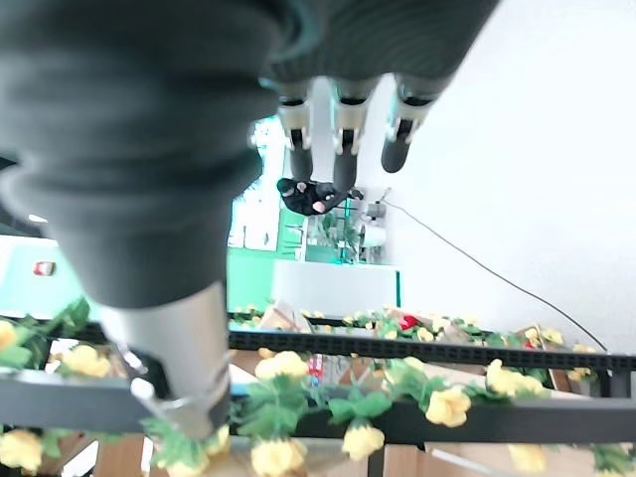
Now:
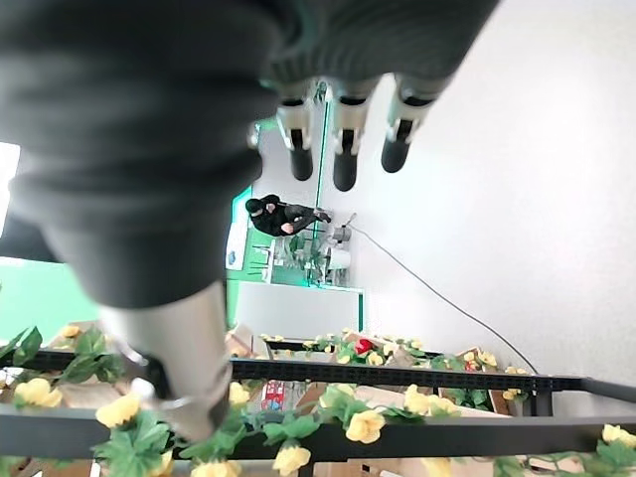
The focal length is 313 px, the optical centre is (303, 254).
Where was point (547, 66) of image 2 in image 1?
out of view
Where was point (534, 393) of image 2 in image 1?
[609, 372]
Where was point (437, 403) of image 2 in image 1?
[523, 383]
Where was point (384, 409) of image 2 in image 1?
[462, 388]
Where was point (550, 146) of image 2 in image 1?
[626, 96]
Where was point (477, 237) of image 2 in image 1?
[536, 204]
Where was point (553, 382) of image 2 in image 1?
[631, 361]
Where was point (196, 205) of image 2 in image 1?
on the gripper
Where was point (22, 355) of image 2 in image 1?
[72, 325]
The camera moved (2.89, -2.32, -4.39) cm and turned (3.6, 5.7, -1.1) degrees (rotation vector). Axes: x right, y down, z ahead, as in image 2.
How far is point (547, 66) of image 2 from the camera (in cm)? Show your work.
Match in image 1: out of view, so can't triangulate
Depth by eye ≈ 116.1 cm
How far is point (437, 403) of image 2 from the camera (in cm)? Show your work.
Match in image 1: (523, 383)
Lens distortion: small
Corrected for the turn = (523, 383) rotated by (-3.6, -5.7, 1.1) degrees = (482, 402)
Parallax in x = 482 − 437 = 45 px
Pixels from centre = 482 − 303 = 179 px
Depth = (focal length × move right − pixels from centre × move ahead) ÷ parallax = (313 × 2.89 − 179 × (-4.39)) ÷ 45 = (904.57 − (-785.81)) ÷ 45 = 1690.38 ÷ 45 = 37.6 cm
